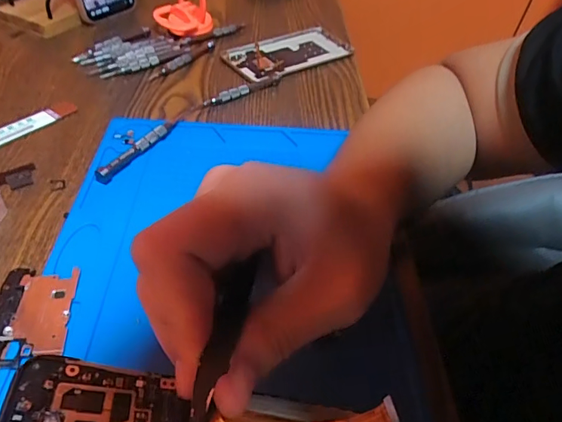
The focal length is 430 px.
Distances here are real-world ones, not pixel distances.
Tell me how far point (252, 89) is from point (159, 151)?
134 mm

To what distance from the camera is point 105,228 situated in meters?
0.307

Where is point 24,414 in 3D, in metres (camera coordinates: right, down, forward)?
(-0.066, 0.052, 0.111)

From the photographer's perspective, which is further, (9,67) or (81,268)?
(9,67)

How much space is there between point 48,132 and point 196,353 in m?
0.327

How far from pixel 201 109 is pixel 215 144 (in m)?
0.053

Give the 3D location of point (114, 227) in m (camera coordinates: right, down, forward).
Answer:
(-0.120, 0.012, 0.310)

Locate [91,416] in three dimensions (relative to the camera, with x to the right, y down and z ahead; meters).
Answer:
(-0.052, 0.056, 0.118)

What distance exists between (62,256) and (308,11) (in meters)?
0.557

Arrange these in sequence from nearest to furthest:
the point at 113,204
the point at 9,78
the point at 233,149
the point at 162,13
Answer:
the point at 113,204 → the point at 233,149 → the point at 9,78 → the point at 162,13

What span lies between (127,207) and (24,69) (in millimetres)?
240

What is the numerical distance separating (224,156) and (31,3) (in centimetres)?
32.8

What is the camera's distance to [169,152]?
369 millimetres

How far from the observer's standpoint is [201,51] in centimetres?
49.3

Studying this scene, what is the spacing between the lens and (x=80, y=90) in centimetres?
42.3

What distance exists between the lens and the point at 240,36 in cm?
56.9

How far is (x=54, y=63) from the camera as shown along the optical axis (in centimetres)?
45.7

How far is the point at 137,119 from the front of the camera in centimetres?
39.4

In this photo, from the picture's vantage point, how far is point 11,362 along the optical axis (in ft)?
0.761

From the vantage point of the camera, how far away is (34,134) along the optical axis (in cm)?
37.4

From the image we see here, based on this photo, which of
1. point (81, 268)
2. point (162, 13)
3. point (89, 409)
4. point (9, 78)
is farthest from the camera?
point (162, 13)

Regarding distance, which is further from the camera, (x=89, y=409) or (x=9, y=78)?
(x=9, y=78)

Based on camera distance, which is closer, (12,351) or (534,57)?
(12,351)
